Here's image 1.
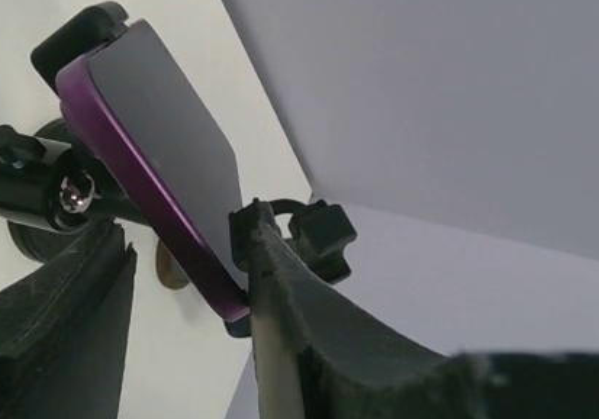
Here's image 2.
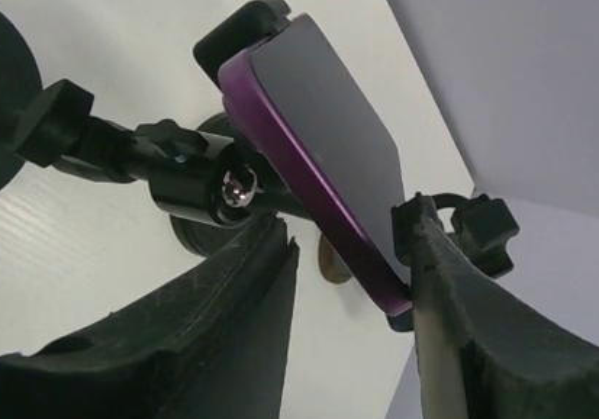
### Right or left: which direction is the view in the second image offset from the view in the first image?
Left.

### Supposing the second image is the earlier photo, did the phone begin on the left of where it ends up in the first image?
No.

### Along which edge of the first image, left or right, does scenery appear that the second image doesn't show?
Right.

